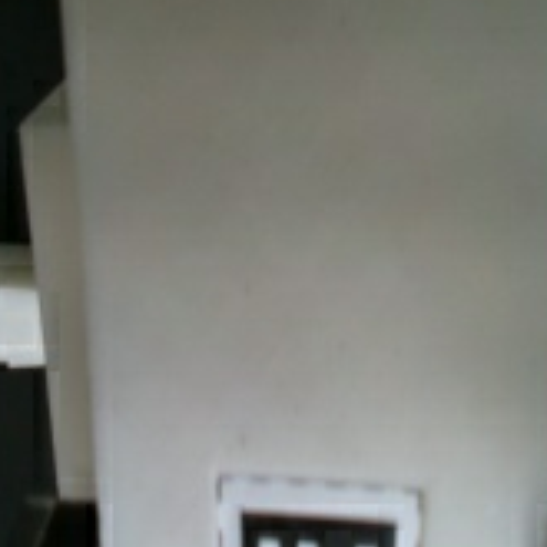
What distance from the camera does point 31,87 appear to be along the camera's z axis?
24.1 centimetres

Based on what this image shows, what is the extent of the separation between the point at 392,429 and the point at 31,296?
7.85 inches

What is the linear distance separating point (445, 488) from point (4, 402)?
10.22 inches

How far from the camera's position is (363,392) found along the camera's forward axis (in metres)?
0.068

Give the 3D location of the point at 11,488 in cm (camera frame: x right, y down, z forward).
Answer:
(-14.1, 6.5, 28.5)

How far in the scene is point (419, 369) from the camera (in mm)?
67

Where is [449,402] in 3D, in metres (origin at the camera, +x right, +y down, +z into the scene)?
(0.023, 0.009, 0.067)

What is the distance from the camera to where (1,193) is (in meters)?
0.250

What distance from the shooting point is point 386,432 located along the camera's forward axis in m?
0.068

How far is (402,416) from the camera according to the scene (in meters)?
0.068

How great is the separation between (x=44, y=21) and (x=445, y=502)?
0.222m

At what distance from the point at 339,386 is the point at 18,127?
22.2cm

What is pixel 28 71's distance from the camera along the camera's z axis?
0.239m

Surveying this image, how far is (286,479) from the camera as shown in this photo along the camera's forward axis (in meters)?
0.070

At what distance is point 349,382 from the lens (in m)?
0.067

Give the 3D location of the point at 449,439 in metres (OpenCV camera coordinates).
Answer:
(0.023, 0.012, 0.068)

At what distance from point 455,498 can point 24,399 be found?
9.95 inches
